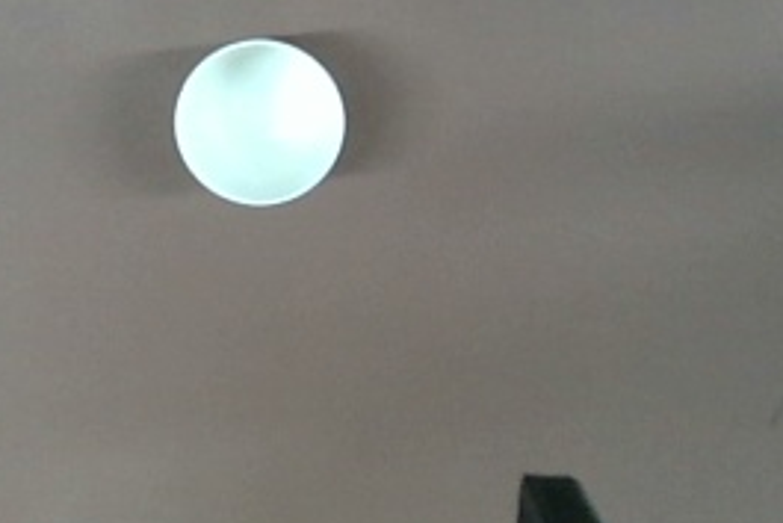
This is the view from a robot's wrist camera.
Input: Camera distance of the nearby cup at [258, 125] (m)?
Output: 0.518 m
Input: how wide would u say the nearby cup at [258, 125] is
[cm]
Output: 7.7 cm
